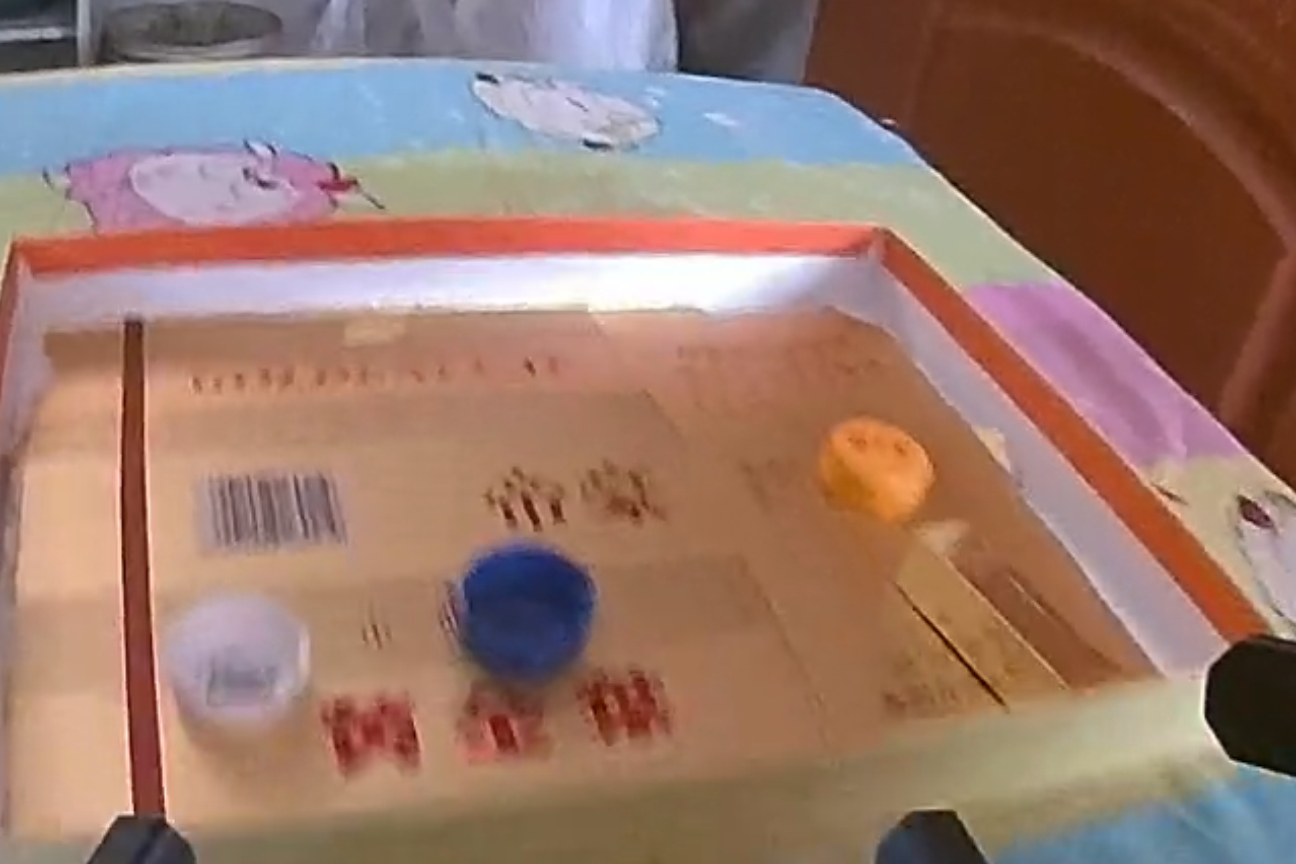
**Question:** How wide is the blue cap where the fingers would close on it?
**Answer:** 0.030 m

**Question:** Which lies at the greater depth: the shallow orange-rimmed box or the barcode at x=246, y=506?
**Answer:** the shallow orange-rimmed box

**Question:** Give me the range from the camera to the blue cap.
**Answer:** 0.273 m

